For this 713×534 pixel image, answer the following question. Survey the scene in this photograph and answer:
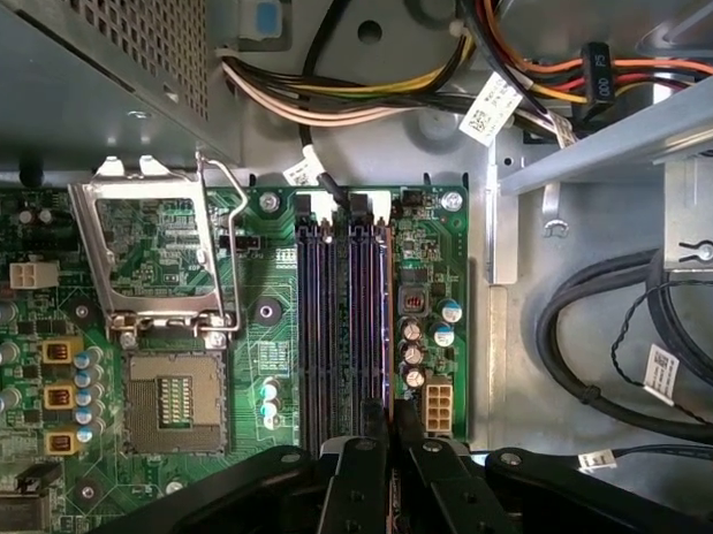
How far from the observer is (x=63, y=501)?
18.4 centimetres

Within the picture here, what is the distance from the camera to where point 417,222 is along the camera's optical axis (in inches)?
7.07

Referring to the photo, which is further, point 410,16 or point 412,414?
point 410,16

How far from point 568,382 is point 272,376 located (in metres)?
0.122

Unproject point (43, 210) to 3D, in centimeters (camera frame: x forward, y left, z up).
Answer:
(17.0, 11.8, 2.1)

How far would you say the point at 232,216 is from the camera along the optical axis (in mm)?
161

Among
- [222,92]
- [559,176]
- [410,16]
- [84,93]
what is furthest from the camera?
[410,16]

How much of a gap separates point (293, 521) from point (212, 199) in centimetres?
12.0

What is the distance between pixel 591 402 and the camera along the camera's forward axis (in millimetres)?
184

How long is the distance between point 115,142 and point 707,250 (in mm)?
184

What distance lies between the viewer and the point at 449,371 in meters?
0.182

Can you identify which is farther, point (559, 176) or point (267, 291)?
point (267, 291)

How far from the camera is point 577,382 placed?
0.187 m

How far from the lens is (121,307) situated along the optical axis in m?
0.175

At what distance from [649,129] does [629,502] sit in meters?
0.071

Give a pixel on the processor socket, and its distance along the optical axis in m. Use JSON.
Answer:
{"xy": [174, 398], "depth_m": 0.182}

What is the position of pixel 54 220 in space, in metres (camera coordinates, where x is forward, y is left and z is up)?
(0.176, 0.117, 0.018)

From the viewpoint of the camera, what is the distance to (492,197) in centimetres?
18.5
